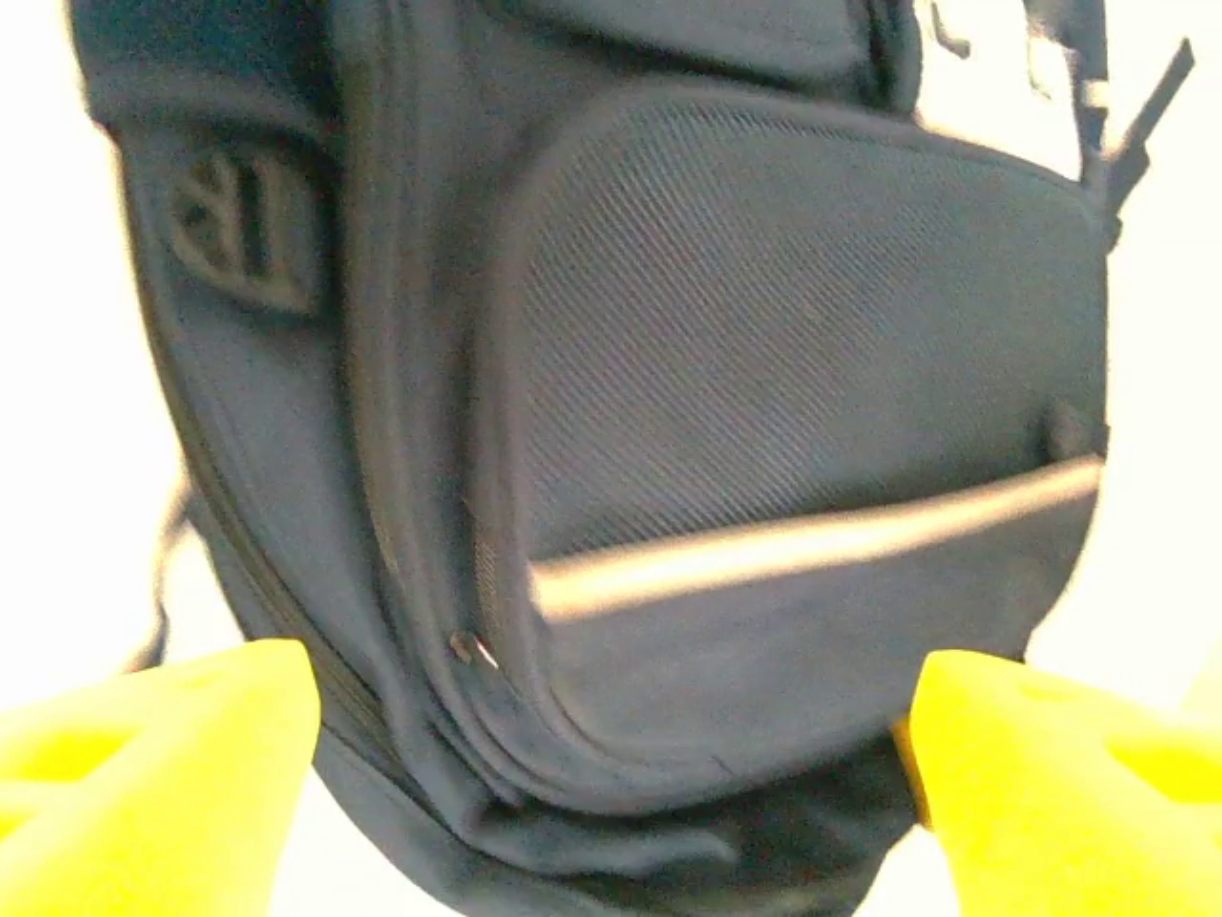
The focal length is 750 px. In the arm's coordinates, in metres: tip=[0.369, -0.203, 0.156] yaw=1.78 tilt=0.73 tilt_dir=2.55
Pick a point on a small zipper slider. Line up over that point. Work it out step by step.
Small zipper slider: pixel (468, 650)
Spot straight below the gripper: (426, 585)
Gap right in the image ≈ 0.010 m
Gap up in the image ≈ -0.015 m
Image right, in the arm's axes = (cos(yaw), sin(yaw)) = (cos(1.78), sin(1.78)) = (-0.208, 0.978)
Image up, in the arm's axes = (-sin(yaw), cos(yaw)) = (-0.978, -0.208)
Move = gap right × image right + gap up × image up = 0.010 × (-0.208, 0.978) + (-0.015) × (-0.978, -0.208) = (0.013, 0.013) m
Target = tip + move = (0.369, -0.203) + (0.013, 0.013) = (0.382, -0.190) m
Distance to move = √(0.013² + 0.013²) = 0.018 m
Already lined up (within 0.02 m)? 0.018 < 0.02, so yes
